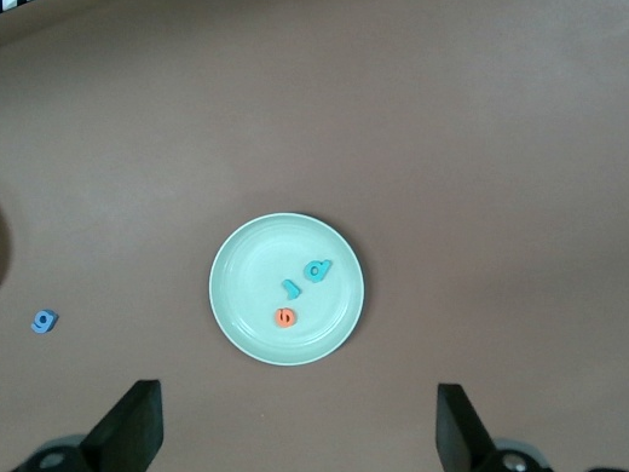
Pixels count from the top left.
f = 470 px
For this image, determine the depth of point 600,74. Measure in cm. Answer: 55.3 centimetres
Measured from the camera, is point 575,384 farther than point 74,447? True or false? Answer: true
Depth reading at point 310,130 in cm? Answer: 59.8 centimetres
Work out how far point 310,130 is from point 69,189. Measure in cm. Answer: 33.6 centimetres
